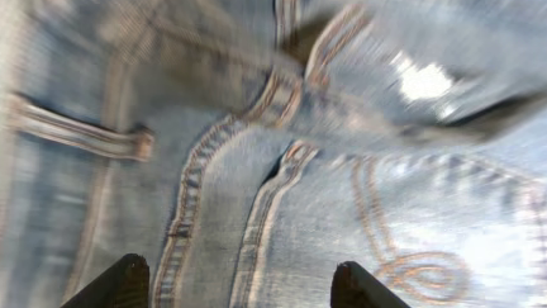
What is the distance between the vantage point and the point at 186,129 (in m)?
0.208

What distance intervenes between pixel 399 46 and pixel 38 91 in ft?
0.594

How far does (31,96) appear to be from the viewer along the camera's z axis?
19.0cm

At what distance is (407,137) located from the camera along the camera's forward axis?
211 millimetres

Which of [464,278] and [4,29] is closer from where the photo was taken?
[4,29]

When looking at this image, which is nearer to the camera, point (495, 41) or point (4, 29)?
point (4, 29)

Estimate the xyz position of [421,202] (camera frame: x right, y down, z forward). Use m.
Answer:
(0.073, 0.024, 0.212)

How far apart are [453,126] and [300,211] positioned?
0.088 meters

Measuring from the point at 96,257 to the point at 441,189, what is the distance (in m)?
0.176

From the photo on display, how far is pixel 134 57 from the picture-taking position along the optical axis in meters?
0.208

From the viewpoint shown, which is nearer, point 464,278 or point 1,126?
point 1,126

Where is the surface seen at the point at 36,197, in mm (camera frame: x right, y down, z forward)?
(-119, 22, 199)

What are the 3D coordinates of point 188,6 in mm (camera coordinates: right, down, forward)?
(-44, -76, 206)

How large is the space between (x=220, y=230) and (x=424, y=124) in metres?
0.116

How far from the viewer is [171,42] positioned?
20.7 centimetres

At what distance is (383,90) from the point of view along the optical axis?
211 mm

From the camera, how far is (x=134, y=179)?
20.7cm

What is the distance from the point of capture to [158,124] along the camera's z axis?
208 mm

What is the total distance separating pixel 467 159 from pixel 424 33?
6.6 centimetres

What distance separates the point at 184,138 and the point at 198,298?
0.081 metres

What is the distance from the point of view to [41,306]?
0.203 meters
